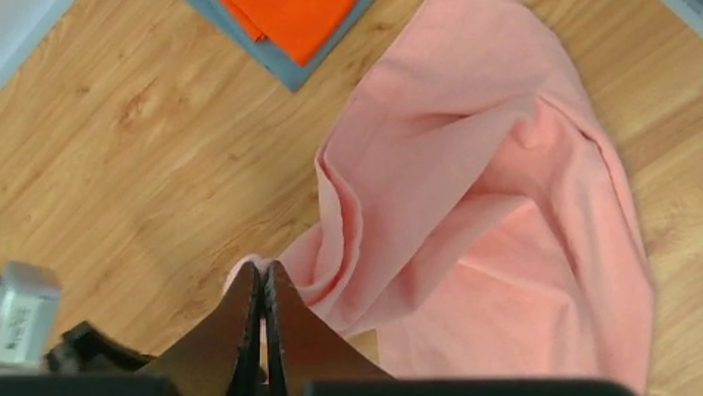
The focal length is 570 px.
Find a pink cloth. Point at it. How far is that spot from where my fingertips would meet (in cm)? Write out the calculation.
Where the fingertips would meet: at (264, 282), depth ≈ 14.9 cm
Pink cloth: at (476, 235), depth ≈ 37.6 cm
Forward = object depth - fingertip depth = 37.6 - 14.9 = 22.7 cm
Right of the fingertips ≈ 13.8 cm
Down from the fingertips ≈ 0.0 cm
Straight-line distance = √(forward² + right² + down²) = √(22.7² + 13.8² + 0.0²) = 26.6 cm
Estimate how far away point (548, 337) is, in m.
0.360
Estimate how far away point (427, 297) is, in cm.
40.9
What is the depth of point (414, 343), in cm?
41.5
